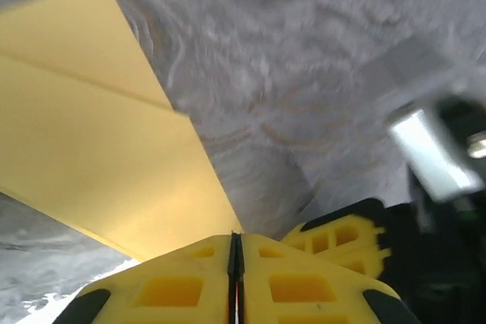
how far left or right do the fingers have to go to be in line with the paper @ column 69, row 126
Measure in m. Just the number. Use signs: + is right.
-0.055
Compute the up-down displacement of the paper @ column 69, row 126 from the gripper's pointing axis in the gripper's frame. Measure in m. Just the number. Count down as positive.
-0.018
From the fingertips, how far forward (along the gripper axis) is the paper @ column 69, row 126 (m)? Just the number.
0.037
